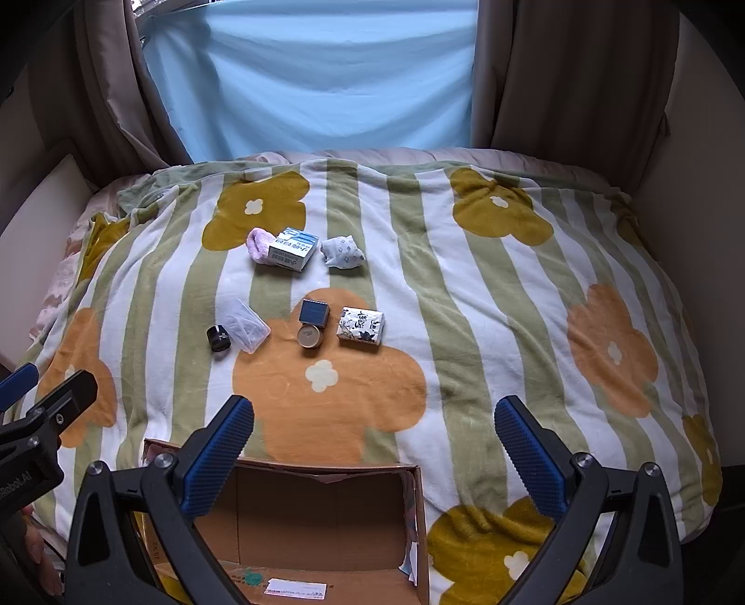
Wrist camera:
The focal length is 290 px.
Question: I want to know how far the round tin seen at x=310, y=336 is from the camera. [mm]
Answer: 405

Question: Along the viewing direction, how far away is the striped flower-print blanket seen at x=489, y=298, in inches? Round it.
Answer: 18

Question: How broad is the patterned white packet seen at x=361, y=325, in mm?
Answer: 66

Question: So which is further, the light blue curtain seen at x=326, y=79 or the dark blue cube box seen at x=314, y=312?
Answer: light blue curtain

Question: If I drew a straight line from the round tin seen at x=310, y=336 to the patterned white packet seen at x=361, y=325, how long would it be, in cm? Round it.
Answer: 8

